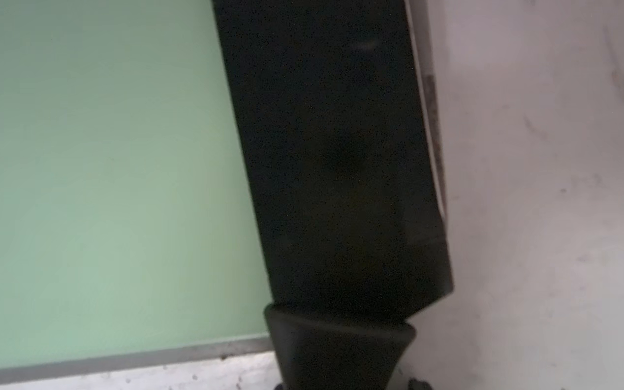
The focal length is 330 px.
Which would the camera see as farther away: the spot at (220, 351) or the knife at (327, 125)?
A. the spot at (220, 351)
B. the knife at (327, 125)
Answer: A.
What's the depth to the spot at (147, 78)?
A. 91 mm
B. 51 mm
C. 29 mm
Answer: A.
What's the distance from my viewpoint to the spot at (104, 153)?
A. 353 mm
B. 183 mm
C. 683 mm
D. 95 mm
Answer: D.
Please give distance of the knife at (327, 125) from the spot at (220, 351).
A. 136 mm
B. 268 mm
C. 527 mm
D. 69 mm
Answer: D.
